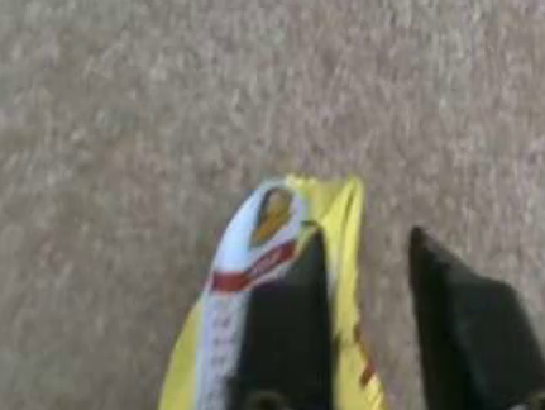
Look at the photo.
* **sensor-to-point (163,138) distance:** 194 millimeters
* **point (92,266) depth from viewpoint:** 176 millimeters
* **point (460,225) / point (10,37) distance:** 151 millimeters
